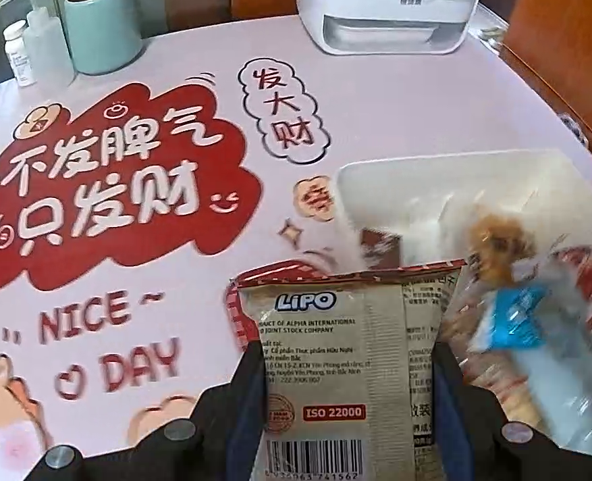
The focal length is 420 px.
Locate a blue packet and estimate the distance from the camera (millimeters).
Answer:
[521, 325], 246 millimeters

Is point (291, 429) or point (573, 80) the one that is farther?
point (573, 80)

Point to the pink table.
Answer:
(413, 95)

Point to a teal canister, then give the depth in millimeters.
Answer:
(102, 21), 460 millimeters

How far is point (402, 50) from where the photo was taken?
562 millimetres

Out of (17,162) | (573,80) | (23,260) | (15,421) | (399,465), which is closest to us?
(399,465)

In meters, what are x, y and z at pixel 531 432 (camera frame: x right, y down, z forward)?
(0.047, 0.039, 0.068)

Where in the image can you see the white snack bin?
[393,183]

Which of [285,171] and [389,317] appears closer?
[389,317]

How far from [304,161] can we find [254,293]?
0.330 meters

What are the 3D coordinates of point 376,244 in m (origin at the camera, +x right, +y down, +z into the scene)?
(0.070, 0.003, 0.360)

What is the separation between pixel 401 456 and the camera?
9.5 cm

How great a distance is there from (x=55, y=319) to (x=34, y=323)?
0.076ft

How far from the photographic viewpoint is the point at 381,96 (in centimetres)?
50.1

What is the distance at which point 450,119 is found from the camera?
0.483 m

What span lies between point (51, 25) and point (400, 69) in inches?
19.74

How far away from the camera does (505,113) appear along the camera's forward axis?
1.653 ft

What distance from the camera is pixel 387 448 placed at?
0.096 m

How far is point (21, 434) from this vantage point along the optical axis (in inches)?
10.15

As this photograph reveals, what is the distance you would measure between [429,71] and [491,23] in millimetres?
2352

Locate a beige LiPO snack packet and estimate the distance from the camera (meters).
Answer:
[349, 386], 0.102 meters

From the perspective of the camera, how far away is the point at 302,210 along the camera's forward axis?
0.392 m
